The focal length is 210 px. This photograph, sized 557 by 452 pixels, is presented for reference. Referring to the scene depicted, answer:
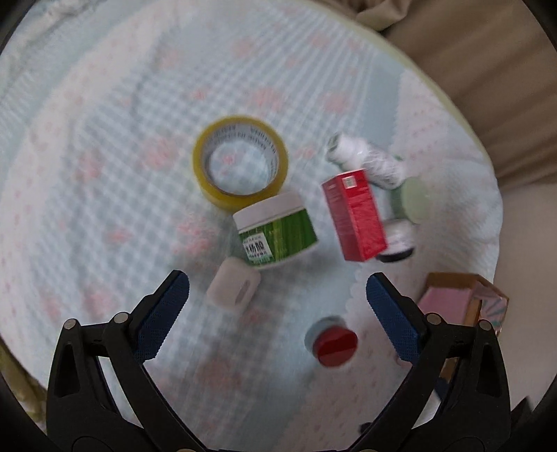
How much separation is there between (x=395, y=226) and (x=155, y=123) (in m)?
0.310

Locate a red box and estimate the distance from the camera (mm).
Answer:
(354, 216), 212 mm

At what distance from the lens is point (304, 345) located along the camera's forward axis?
214 millimetres

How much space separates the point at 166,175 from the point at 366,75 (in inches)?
14.29

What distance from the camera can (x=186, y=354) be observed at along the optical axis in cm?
17.5

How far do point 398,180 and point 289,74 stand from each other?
0.207 metres

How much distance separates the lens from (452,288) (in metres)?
0.232

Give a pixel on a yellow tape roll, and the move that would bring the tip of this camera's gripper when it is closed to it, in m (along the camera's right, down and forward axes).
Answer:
(240,163), offset (-0.041, -0.090, 0.091)

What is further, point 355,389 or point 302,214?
point 355,389

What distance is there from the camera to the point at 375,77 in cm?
31.2

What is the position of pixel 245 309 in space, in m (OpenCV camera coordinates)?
(-0.035, 0.097, 0.202)

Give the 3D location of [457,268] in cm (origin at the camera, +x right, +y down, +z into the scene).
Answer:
(35.8, 10.7, 31.0)

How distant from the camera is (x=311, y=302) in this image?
0.735ft

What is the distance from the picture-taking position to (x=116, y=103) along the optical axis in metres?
0.182

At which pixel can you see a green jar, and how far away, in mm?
[276, 231], 148 mm

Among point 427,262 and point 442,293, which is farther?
point 427,262

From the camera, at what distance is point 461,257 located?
317 mm

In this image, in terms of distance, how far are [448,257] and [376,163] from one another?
0.256 metres

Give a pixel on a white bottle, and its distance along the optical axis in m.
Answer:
(366, 161), 0.228 m

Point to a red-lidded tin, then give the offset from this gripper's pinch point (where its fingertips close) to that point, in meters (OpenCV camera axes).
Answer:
(334, 342), offset (0.057, 0.098, 0.060)

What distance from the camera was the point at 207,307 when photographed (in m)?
0.192

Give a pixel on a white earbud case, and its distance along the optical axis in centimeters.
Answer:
(232,286), 19.3 centimeters

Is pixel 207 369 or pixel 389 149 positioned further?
pixel 389 149
